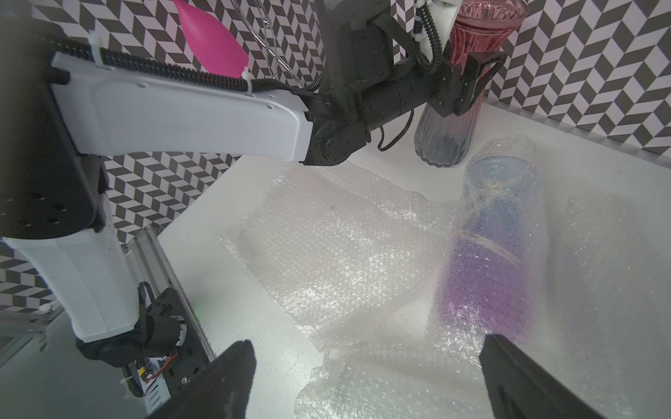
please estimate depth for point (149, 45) Approx. 433 mm
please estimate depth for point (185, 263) Approx. 493 mm
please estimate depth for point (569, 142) Approx. 417 mm
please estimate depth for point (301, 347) Approx. 367 mm
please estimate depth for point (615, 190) Approx. 361 mm
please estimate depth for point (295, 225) Approx. 466 mm
